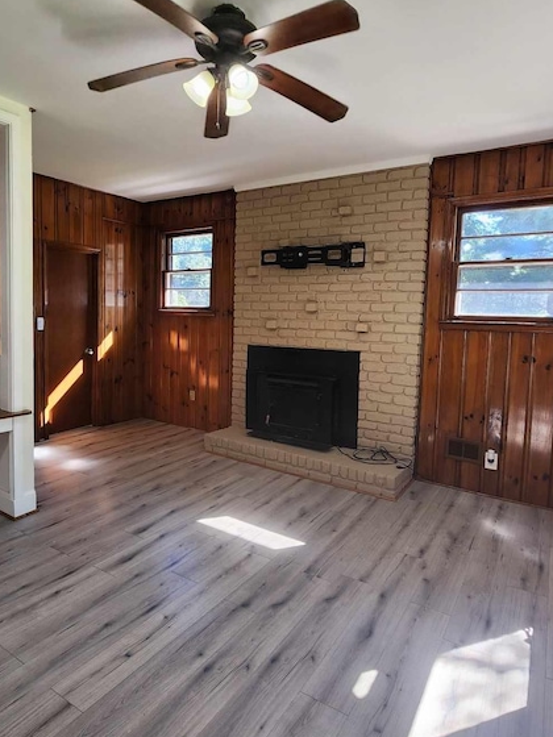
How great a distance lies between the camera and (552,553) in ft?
10.1

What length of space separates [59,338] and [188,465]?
2046 mm

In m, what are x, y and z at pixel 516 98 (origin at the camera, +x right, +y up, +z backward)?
(1.37, 1.56, -2.76)

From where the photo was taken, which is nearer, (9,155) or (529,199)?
(9,155)

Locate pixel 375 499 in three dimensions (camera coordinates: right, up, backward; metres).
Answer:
(0.74, -0.99, -3.76)

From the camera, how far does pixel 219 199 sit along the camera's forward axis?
16.8 ft

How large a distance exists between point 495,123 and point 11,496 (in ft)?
13.2

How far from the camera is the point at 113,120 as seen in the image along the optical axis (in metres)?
3.05

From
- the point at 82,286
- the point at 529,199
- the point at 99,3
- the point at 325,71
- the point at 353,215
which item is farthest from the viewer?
the point at 82,286

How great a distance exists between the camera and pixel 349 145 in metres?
3.60

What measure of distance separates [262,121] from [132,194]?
8.61 ft

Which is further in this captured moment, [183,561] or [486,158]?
[486,158]

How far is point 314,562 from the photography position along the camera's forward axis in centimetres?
283

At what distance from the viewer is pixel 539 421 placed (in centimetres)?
369

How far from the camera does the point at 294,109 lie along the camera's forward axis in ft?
9.47

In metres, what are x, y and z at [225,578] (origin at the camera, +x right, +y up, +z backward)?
(-0.28, -1.12, -2.61)

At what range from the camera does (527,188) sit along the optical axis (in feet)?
11.7

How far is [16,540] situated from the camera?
9.41ft

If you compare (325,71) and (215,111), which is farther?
(325,71)

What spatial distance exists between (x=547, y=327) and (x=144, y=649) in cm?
329

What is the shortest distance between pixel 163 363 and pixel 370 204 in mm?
3058

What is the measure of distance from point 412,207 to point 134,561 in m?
3.33

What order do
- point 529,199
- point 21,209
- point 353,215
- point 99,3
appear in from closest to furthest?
point 99,3, point 21,209, point 529,199, point 353,215
